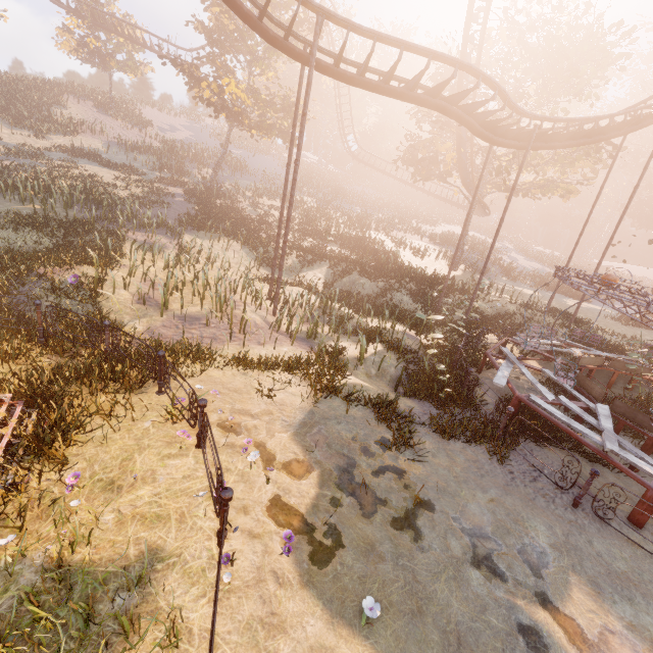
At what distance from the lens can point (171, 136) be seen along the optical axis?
43688 millimetres

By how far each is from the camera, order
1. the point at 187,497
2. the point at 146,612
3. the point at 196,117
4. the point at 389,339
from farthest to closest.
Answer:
the point at 196,117, the point at 389,339, the point at 187,497, the point at 146,612

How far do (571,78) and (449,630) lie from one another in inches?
1340

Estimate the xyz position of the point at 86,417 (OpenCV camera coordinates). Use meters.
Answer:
(-4.29, 1.63, 5.83)

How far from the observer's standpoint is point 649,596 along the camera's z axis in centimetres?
507

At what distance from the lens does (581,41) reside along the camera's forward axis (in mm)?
21484

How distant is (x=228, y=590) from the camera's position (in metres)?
3.95

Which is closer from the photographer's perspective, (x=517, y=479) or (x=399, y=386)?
(x=517, y=479)

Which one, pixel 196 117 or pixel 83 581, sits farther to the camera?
pixel 196 117

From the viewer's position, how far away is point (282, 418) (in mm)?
7316

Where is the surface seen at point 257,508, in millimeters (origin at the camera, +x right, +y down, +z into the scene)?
(-1074, 2841, 5094)

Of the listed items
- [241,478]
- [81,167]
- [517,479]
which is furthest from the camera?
[81,167]

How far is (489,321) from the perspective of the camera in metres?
19.4

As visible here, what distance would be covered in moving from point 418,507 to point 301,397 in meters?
3.49

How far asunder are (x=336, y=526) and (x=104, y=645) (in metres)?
3.00

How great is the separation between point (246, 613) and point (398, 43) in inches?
544

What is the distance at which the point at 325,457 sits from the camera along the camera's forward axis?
6.46 metres

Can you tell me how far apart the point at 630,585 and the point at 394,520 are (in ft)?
12.5

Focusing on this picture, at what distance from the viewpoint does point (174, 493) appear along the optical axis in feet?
16.6

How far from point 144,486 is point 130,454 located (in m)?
0.72

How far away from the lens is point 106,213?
18.4 m

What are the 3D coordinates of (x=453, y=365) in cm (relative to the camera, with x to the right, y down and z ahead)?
(461, 143, 1186)

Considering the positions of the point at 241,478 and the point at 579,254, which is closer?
the point at 241,478
